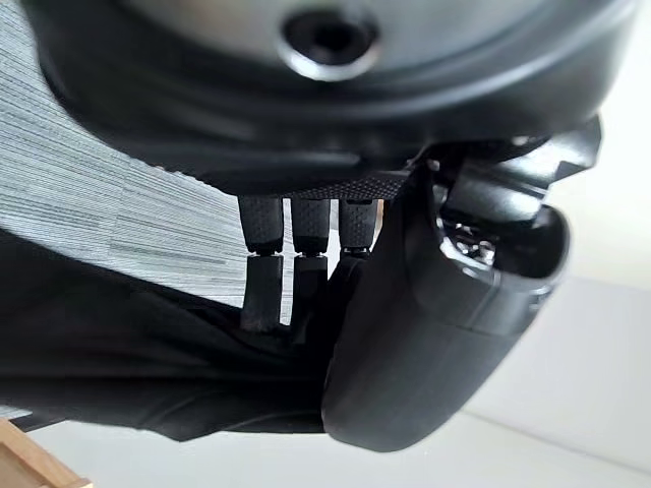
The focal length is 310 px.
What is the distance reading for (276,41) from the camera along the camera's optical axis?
4.3 cm

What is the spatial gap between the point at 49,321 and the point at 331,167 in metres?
0.124

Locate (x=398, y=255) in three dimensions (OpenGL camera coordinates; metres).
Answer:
(0.013, 0.000, -0.068)

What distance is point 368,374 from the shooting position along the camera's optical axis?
79mm

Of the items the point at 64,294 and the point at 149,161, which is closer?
the point at 149,161

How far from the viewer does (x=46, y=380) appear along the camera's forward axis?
0.366 feet

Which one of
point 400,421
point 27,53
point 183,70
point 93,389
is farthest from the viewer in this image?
point 27,53

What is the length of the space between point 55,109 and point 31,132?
0.067 m

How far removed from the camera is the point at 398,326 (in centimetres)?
7.0

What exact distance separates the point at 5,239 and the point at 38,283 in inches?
0.99

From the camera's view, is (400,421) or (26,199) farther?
(26,199)

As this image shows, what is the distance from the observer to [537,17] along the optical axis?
0.040 meters

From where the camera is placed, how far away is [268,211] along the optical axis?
12.9cm

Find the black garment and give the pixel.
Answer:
(121, 356)

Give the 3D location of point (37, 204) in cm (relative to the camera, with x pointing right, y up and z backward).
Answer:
(-61.9, 10.5, -62.5)

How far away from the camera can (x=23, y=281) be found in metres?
0.116

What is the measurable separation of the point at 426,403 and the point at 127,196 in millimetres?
913

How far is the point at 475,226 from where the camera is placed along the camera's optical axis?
69mm
